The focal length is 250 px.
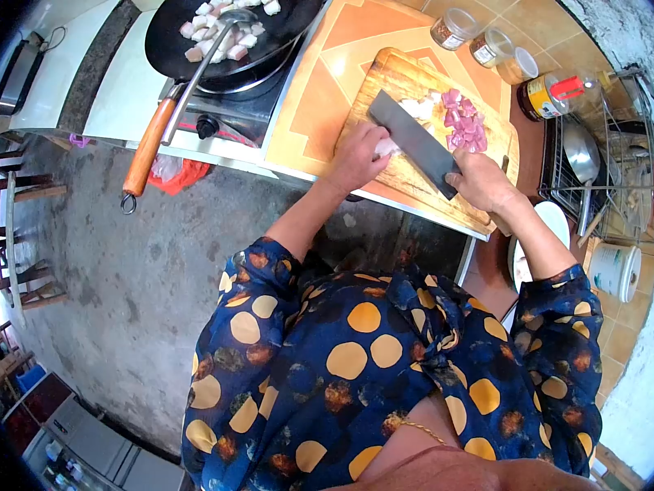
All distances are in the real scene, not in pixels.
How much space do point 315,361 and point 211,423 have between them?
0.099 meters

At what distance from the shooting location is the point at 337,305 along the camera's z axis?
24.4 centimetres

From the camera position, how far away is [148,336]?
1.159m

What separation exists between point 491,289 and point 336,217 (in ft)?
2.570

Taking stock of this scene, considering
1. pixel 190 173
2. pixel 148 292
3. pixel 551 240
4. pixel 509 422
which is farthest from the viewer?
pixel 148 292

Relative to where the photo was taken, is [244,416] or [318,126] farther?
[318,126]

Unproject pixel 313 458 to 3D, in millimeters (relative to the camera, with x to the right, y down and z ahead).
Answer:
(-12, 144, 125)

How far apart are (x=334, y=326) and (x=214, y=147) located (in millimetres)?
513

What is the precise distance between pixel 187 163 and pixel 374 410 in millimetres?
998

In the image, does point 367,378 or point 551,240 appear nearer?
point 367,378

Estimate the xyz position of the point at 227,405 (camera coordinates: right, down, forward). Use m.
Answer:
(-0.078, 0.122, 0.154)

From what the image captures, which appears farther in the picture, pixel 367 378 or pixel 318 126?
pixel 318 126

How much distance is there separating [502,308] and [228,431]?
1.831ft

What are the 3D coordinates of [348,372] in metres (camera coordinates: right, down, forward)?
(0.015, 0.094, 0.169)

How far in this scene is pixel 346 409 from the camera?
157 millimetres

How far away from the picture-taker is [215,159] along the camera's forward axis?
2.625ft

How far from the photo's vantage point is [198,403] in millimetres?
145

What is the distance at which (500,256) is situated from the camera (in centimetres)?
49.4

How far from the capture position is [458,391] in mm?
155

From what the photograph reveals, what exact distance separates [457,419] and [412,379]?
0.172ft

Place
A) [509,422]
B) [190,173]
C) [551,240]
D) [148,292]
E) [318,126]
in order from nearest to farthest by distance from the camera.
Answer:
[509,422]
[551,240]
[318,126]
[190,173]
[148,292]

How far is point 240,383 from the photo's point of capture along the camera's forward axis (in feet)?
0.579

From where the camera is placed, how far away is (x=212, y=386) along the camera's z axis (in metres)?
0.164
